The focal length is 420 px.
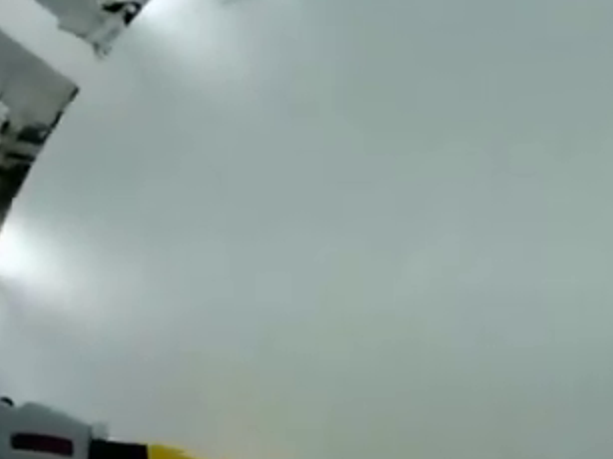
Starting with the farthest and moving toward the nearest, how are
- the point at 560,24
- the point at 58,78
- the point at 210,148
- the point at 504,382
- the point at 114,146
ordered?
the point at 58,78 > the point at 114,146 > the point at 210,148 > the point at 560,24 > the point at 504,382

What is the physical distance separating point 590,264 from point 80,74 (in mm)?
3487

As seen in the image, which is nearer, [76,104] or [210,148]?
[210,148]

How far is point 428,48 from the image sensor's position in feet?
0.768

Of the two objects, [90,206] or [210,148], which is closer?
[210,148]

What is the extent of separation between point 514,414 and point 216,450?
12.6 centimetres

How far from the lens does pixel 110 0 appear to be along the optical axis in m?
2.401

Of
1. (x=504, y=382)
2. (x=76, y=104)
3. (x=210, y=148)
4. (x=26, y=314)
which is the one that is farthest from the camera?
(x=76, y=104)

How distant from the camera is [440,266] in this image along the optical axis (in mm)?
158

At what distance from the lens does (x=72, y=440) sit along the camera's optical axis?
0.116 meters

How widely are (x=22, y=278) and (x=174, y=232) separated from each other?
29.2 cm

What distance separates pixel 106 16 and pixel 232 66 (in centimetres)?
282.5

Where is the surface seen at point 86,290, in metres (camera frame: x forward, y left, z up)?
(0.298, 0.172, -0.039)

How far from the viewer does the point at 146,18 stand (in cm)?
77.4

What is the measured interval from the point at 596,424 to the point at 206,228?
0.219 meters

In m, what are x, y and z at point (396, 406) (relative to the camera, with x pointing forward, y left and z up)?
(0.137, -0.032, -0.062)

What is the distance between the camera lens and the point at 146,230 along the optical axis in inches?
11.30

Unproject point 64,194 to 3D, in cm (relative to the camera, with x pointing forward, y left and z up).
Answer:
(45.4, 29.0, 5.7)

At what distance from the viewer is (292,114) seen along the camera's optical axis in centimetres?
26.3

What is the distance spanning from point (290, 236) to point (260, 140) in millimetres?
87

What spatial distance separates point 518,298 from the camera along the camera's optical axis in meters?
0.135

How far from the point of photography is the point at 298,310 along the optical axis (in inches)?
7.13

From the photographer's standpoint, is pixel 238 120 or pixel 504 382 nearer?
pixel 504 382
